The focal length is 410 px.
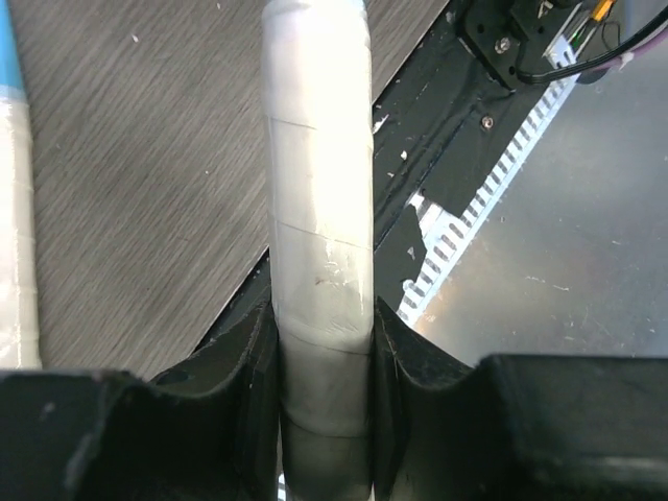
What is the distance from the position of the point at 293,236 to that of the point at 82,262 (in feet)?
0.58

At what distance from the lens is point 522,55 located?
30.4 cm

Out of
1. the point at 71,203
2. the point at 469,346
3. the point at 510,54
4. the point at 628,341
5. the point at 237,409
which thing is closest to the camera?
the point at 237,409

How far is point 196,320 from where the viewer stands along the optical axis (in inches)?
10.06

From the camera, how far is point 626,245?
0.40 meters

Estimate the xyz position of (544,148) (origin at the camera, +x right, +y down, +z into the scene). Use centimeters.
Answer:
(17.4, -8.7, 33.9)

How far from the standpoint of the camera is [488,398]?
0.04 metres

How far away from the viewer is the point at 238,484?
0.257 feet

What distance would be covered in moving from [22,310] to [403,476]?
208mm

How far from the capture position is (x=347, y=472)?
11.3cm

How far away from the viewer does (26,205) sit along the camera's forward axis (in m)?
0.20

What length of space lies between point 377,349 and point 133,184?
7.20 inches

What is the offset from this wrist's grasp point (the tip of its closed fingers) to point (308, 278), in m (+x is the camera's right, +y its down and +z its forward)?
(-0.004, -0.012, -0.043)

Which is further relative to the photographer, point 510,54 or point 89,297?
point 510,54

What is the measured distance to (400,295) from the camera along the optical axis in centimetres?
30.8

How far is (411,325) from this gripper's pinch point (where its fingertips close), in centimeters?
18.4

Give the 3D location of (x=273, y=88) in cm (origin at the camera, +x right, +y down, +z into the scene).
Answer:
(-1.5, -4.0, 9.9)

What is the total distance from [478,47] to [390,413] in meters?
0.28

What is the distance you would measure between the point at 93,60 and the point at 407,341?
220 mm

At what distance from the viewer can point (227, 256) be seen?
0.839 feet

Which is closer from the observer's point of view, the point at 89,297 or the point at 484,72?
the point at 89,297

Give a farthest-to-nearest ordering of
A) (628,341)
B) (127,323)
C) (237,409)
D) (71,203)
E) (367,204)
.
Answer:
(628,341) > (127,323) > (71,203) > (367,204) > (237,409)

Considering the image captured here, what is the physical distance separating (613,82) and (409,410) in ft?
1.33

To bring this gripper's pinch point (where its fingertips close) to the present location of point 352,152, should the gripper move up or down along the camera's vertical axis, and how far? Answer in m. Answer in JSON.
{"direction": "up", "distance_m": 0.043}

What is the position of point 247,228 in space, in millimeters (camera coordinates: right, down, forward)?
(-55, -16, 258)

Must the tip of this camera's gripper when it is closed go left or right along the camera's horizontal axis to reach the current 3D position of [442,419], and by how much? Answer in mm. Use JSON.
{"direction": "right", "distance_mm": 18}

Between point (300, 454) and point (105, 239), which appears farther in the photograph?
point (105, 239)
